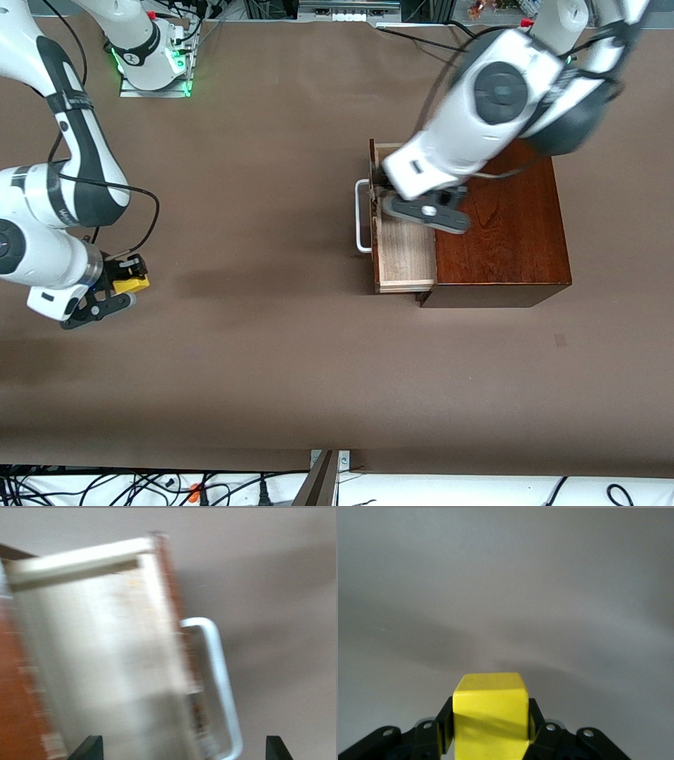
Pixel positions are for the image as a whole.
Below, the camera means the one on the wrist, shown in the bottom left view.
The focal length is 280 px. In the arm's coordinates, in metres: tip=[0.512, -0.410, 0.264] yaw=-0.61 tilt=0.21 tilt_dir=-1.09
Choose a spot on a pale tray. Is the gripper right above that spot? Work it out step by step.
Pale tray: at (100, 677)
Going straight down, the gripper lands at: (168, 672)
Gap right in the image ≈ -0.072 m
Gap up in the image ≈ -0.002 m
Image right, in the arm's axes = (cos(yaw), sin(yaw)) = (cos(-0.61), sin(-0.61)) = (0.820, -0.573)
Image up, in the arm's axes = (-sin(yaw), cos(yaw)) = (0.573, 0.820)
Move = gap right × image right + gap up × image up = -0.072 × (0.820, -0.573) + (-0.002) × (0.573, 0.820) = (-0.060, 0.040) m
Goal = tip + move = (0.512, -0.410) + (-0.060, 0.040) = (0.452, -0.370) m
Distance to move = √((-0.060)² + 0.040²) = 0.072 m
Lined up (within 0.02 m)? 0.072 ≥ 0.02, so no
